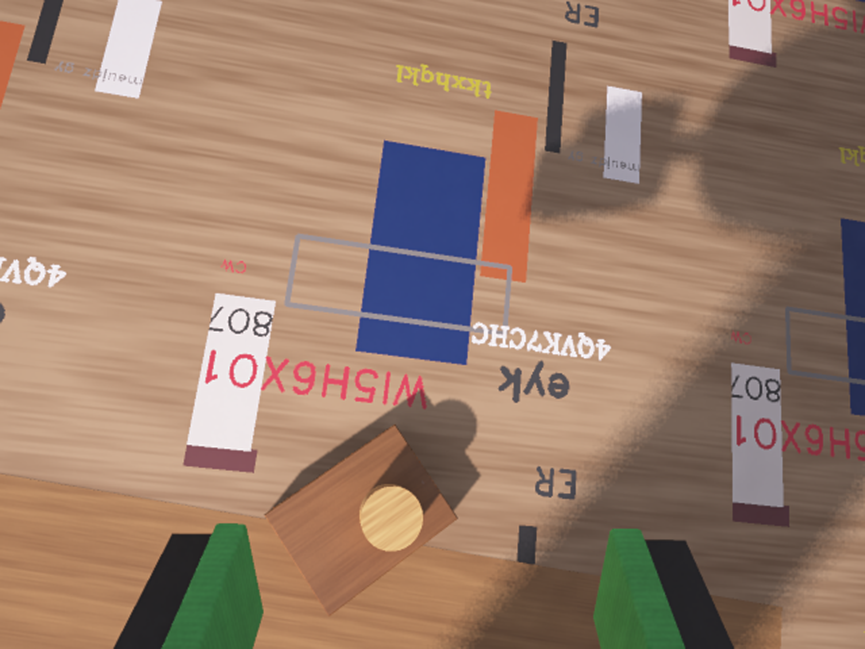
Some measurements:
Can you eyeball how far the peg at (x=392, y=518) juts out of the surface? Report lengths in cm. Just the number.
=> 1.9
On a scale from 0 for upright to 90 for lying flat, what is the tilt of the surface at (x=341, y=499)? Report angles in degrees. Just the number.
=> 90
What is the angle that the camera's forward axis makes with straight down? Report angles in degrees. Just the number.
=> 15
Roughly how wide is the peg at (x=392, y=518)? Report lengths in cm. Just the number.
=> 2.3
